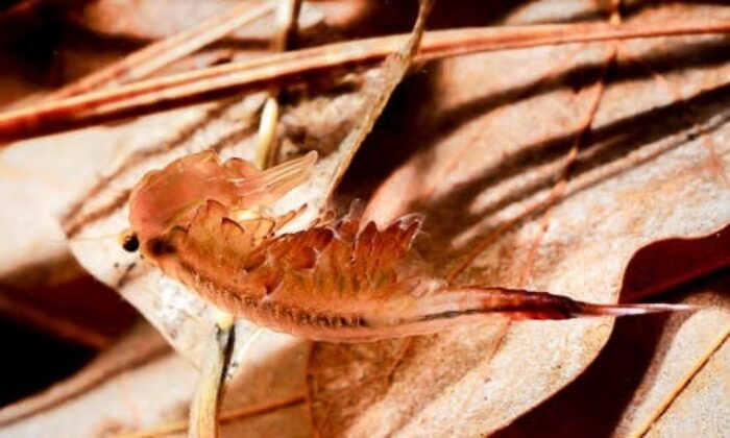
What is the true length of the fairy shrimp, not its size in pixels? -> about 2.2 cm
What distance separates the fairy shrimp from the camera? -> about 5.7 cm
